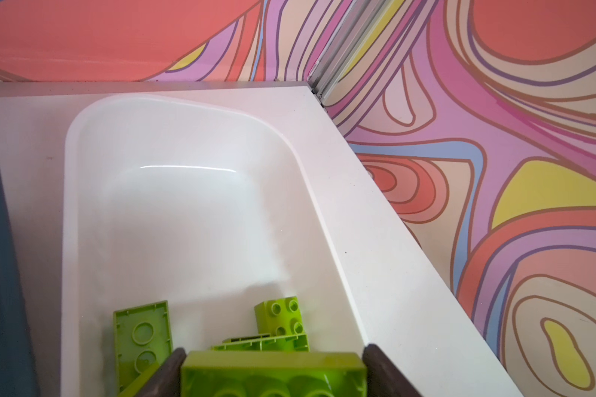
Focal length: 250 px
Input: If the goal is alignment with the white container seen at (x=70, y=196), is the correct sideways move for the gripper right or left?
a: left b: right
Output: a
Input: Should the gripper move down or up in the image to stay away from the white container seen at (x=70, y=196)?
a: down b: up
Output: a
